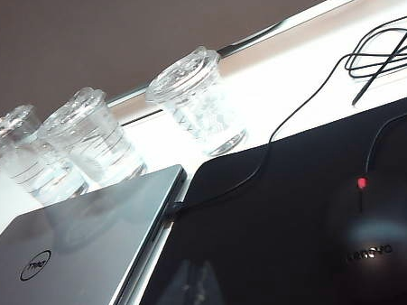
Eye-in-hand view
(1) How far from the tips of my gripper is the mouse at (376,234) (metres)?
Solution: About 0.175 metres
